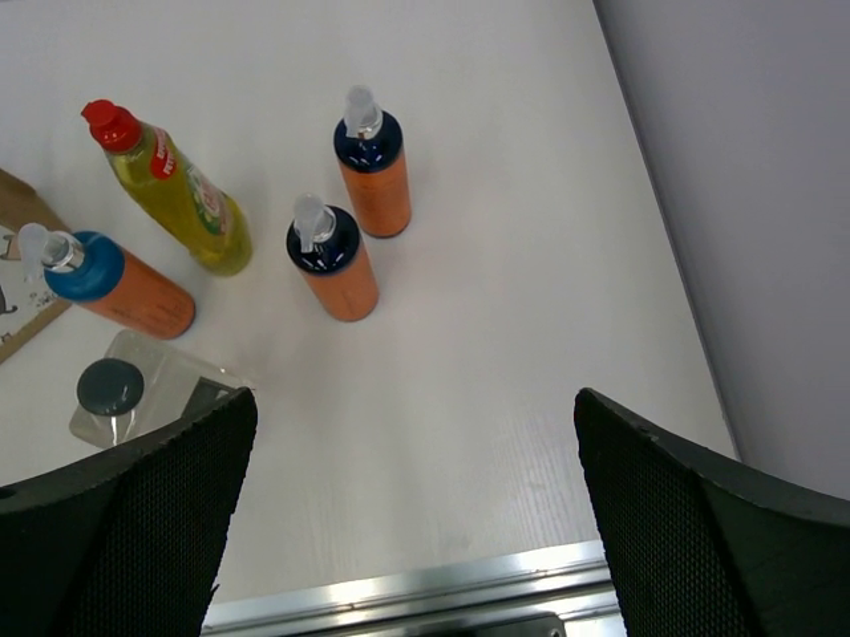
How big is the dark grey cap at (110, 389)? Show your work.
Actual size ~ 3.5 cm
Edge pixels: (110, 358), (110, 416)
Apparent size = 416 - 358 = 58 px
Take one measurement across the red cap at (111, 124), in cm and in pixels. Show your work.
Actual size ~ 2.7 cm
Edge pixels: (96, 140), (125, 110)
Apparent size = sqrt((125 - 96)**2 + (140 - 110)**2) = 42 px
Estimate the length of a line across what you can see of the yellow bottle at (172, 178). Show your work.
Actual size ~ 5.2 cm
Edge pixels: (143, 208), (189, 162)
Apparent size = sqrt((189 - 143)**2 + (208 - 162)**2) = 65 px
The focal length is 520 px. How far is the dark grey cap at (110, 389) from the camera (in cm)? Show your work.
Distance from the camera = focal length * actual size / apparent size = 520 * 3.5 / 58 = 31.4 cm
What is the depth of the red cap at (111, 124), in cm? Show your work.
Distance from the camera = focal length * actual size / apparent size = 520 * 2.7 / 42 = 33.4 cm
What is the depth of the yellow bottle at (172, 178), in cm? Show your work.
Distance from the camera = focal length * actual size / apparent size = 520 * 5.2 / 65 = 41.6 cm
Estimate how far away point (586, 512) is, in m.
0.454
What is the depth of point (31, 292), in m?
0.484
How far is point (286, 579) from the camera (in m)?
0.447
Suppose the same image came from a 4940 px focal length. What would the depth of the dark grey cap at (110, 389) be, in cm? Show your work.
Distance from the camera = focal length * actual size / apparent size = 4940 * 3.5 / 58 = 298.1 cm
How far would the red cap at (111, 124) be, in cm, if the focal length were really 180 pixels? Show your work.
Distance from the camera = focal length * actual size / apparent size = 180 * 2.7 / 42 = 11.6 cm
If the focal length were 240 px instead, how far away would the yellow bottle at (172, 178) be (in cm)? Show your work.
Distance from the camera = focal length * actual size / apparent size = 240 * 5.2 / 65 = 19.2 cm
